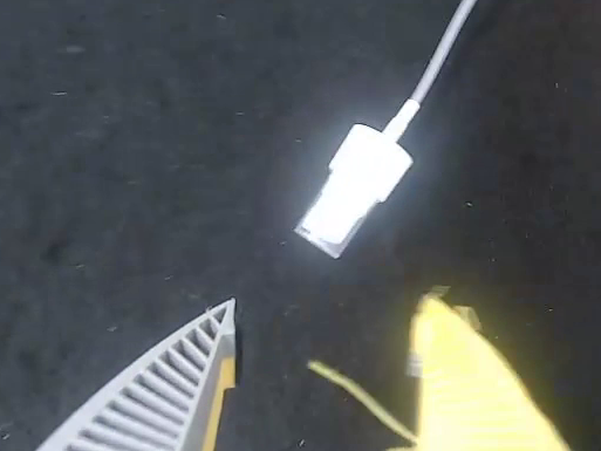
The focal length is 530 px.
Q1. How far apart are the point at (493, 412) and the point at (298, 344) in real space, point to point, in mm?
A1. approximately 99mm

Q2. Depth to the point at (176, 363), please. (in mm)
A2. approximately 107mm

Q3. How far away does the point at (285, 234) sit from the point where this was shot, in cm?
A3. approximately 18.5cm

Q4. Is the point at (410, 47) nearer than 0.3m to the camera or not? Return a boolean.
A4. true

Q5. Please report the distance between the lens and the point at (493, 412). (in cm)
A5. approximately 9.1cm

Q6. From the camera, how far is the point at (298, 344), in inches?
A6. approximately 7.2in

